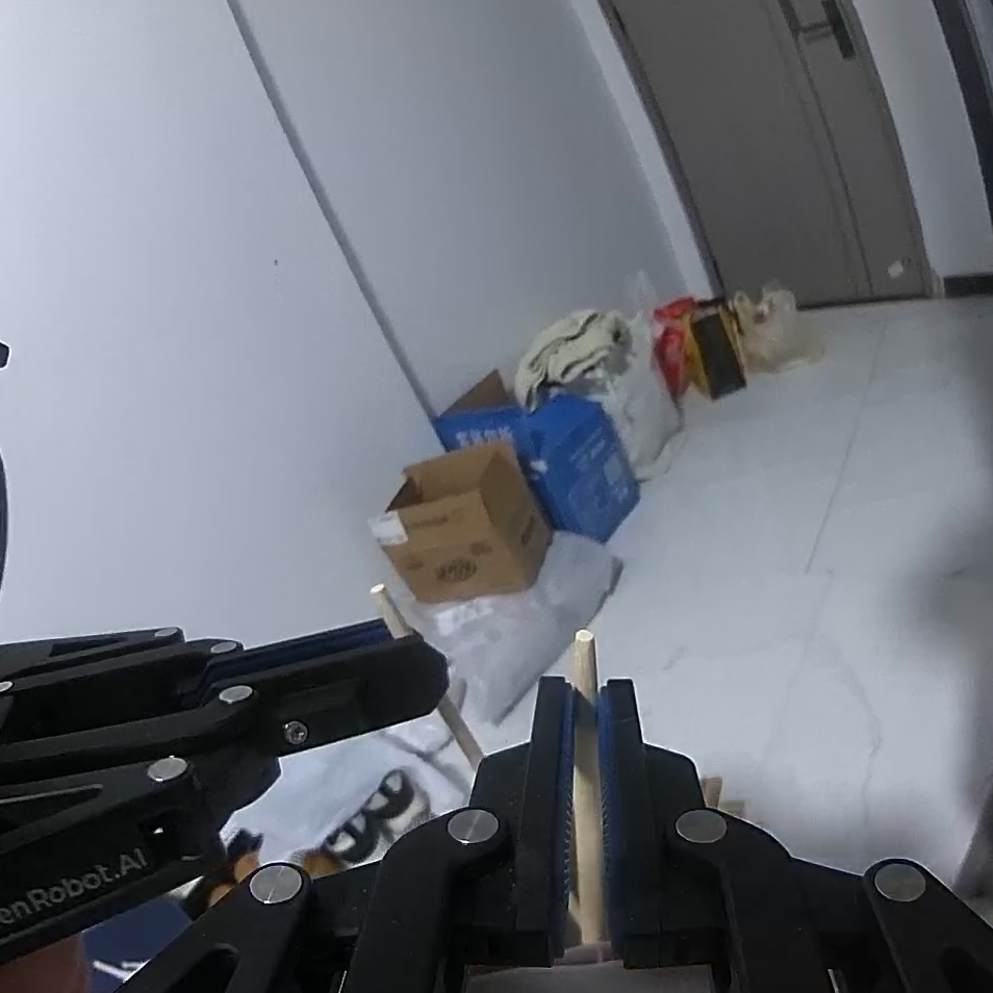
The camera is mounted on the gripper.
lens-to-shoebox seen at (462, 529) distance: 1.095 meters.
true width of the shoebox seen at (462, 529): 0.301 meters.
